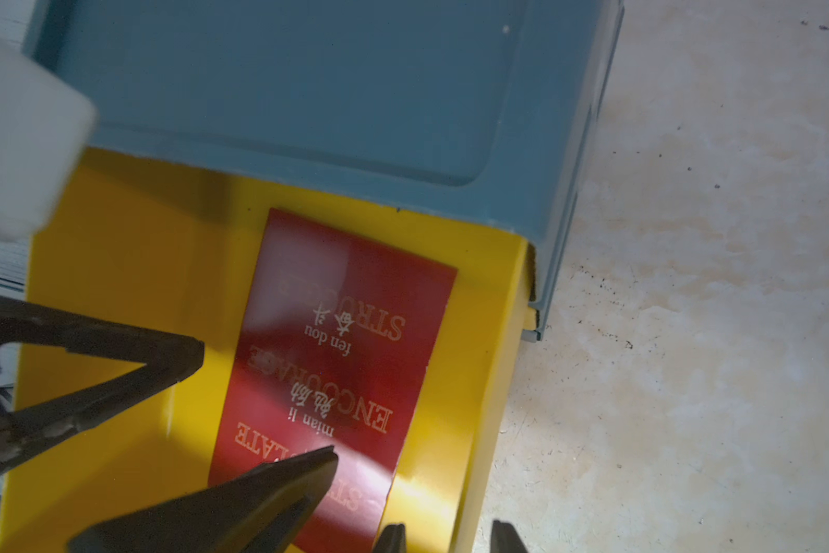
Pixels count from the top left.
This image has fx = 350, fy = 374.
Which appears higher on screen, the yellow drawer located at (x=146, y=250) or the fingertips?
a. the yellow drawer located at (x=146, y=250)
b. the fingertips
a
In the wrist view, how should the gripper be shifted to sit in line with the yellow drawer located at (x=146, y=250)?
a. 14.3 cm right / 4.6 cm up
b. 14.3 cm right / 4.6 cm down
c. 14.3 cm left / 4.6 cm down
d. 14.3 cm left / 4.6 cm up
d
